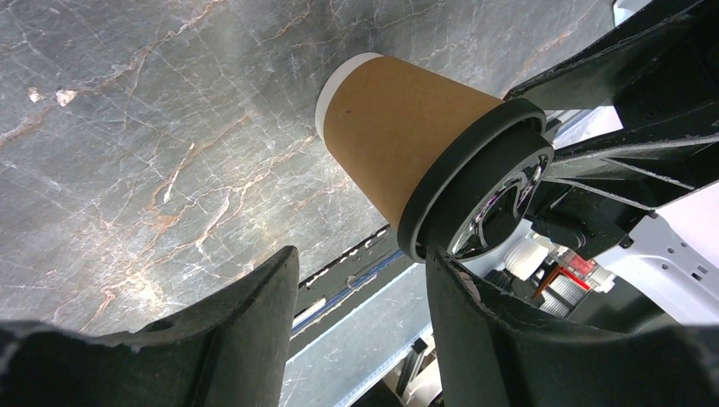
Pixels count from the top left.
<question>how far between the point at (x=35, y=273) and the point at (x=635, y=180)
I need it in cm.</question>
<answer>~30 centimeters</answer>
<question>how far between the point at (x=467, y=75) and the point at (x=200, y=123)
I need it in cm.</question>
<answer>~20 centimeters</answer>
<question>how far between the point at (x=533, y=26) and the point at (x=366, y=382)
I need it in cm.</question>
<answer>~66 centimeters</answer>
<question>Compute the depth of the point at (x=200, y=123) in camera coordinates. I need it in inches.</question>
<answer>~6 inches</answer>
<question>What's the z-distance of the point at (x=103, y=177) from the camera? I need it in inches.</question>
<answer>~6 inches</answer>
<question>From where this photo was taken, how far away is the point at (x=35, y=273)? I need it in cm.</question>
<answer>~15 centimeters</answer>
